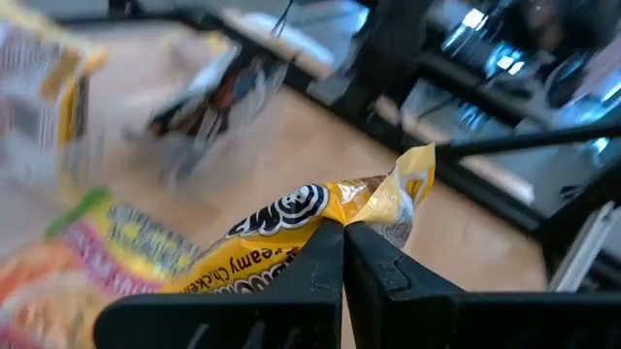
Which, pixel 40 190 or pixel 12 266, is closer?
pixel 12 266

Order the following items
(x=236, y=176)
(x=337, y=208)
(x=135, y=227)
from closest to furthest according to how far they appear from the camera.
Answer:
1. (x=337, y=208)
2. (x=135, y=227)
3. (x=236, y=176)

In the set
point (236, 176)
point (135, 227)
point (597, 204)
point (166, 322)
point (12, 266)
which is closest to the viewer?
point (166, 322)

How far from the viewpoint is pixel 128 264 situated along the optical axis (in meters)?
0.212

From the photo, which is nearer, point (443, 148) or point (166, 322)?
point (166, 322)

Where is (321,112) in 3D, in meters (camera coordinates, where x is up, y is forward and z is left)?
(0.108, 0.525, -0.014)

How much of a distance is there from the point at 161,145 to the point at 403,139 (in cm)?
36.8

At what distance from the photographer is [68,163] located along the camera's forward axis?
23.9cm

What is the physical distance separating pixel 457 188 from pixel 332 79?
0.292 meters

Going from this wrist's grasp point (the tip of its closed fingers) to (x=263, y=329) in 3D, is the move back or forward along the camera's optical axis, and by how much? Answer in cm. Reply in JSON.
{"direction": "back", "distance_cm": 7.4}

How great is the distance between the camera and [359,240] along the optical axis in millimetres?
83

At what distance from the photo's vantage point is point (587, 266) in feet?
1.327

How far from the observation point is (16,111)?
0.705 ft

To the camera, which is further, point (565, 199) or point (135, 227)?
point (565, 199)

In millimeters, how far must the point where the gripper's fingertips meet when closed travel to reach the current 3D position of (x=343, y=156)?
353

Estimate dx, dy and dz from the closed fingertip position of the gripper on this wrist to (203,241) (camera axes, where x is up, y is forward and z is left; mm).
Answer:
(-39, 172, 109)

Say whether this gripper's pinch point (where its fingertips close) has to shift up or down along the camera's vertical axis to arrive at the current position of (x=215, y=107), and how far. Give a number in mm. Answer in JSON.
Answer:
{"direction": "up", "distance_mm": 80}

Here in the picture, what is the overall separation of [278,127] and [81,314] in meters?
0.323

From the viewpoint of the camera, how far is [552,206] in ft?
1.592

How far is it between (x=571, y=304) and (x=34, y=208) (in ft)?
1.083

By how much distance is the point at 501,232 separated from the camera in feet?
1.518

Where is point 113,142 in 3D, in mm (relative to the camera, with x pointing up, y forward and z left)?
(37, 326, 209)

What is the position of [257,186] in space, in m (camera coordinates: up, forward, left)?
(-0.010, 0.354, 0.062)

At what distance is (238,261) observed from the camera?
0.342 ft

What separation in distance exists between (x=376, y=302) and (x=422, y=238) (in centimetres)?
35.3

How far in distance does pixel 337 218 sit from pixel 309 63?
1.993 feet

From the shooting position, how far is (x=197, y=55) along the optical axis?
447mm
